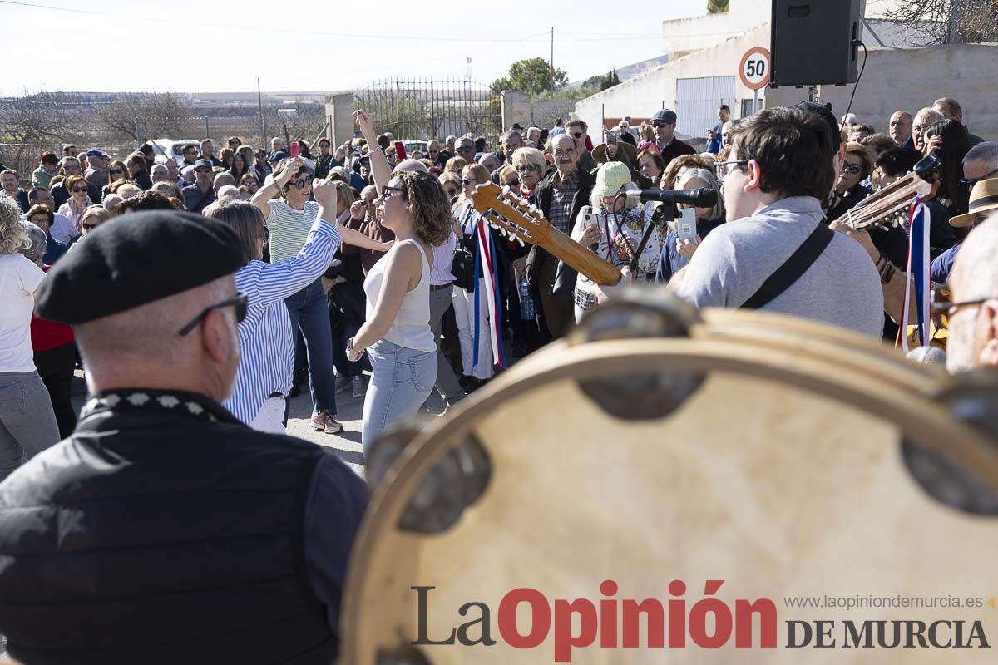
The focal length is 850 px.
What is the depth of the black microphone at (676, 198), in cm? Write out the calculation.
Opposite edges: (626, 196), (717, 196)
True span across the line of sight: about 37.3 cm
Span in the image = 717 - 626 = 91 px
Distance = focal length * true span / span in the image = 850 * 37.3 / 91 = 348.4 cm
